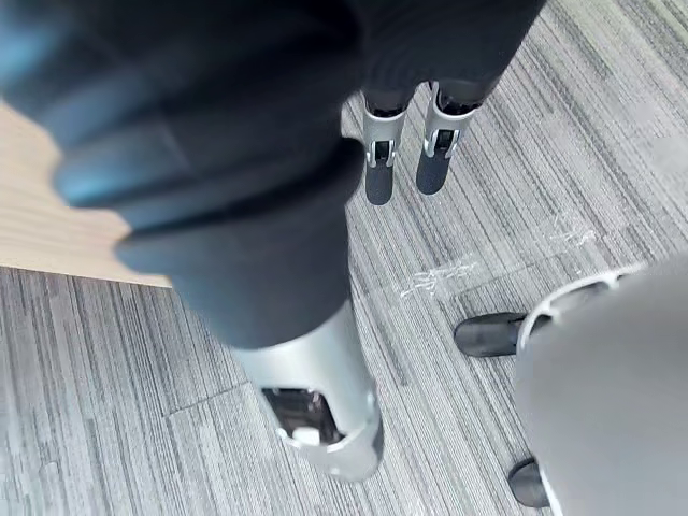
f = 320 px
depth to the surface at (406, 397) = 57.4 cm
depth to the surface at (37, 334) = 85.1 cm
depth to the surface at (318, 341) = 8.6 cm
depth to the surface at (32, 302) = 87.3 cm
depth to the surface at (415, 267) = 59.7 cm
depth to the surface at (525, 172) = 57.0 cm
